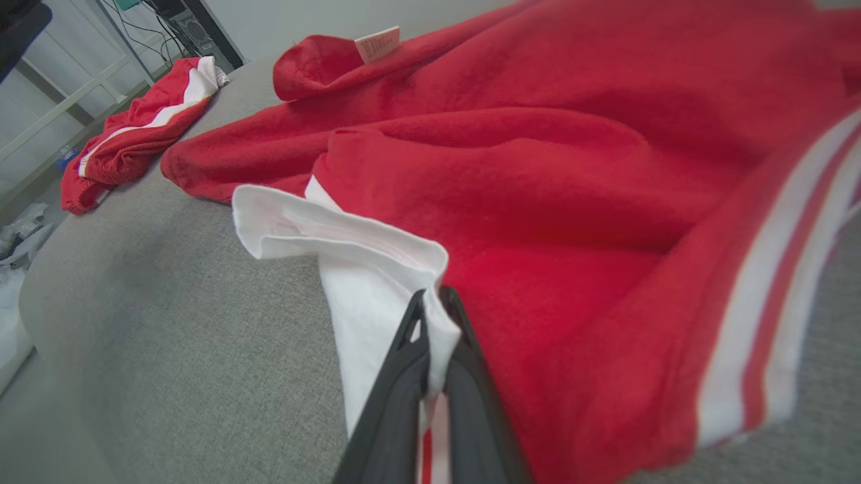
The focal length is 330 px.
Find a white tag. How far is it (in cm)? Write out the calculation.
Position in the image: (381, 42)
Edge pixels: (359, 52), (399, 39)
Size in pixels = √((399 − 359)² + (52 − 39)²) = 42 px
True size ≈ 2.3 cm
Distance from the camera = focal length × true size / size in pixels = 330 × 2.3 / 42 = 18.1 cm
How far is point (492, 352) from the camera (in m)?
0.11
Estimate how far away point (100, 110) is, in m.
1.87
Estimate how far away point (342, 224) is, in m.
0.14
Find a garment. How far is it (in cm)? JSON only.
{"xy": [142, 130], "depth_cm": 32.7}
